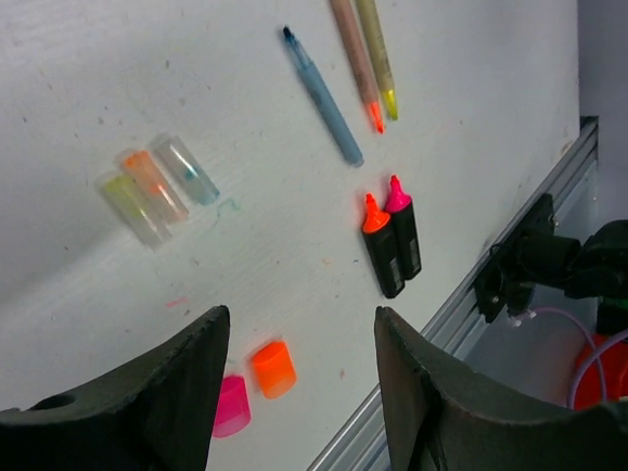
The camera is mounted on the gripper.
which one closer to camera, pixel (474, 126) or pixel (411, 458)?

pixel (411, 458)

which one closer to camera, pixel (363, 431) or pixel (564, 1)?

pixel (363, 431)

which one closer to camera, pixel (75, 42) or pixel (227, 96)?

pixel (75, 42)

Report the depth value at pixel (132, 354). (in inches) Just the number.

9.0

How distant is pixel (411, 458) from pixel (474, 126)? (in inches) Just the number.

15.4

